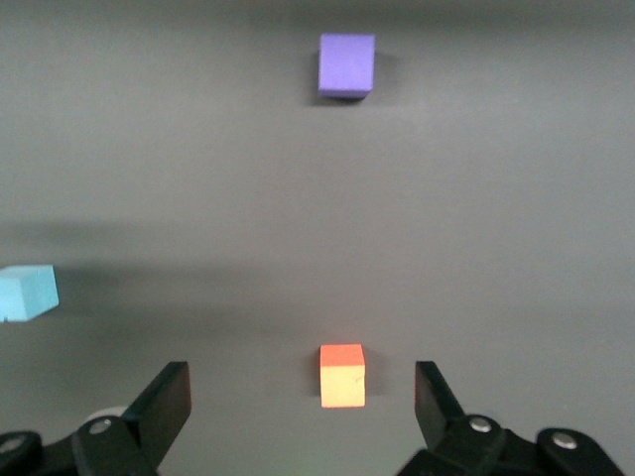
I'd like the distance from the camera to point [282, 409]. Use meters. ~0.599 m
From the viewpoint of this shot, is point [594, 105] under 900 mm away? Yes
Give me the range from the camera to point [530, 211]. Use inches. ~21.1 in
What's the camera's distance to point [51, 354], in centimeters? ~58.5 cm
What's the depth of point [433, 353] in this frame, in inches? ~22.8 in
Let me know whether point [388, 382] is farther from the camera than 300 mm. Yes
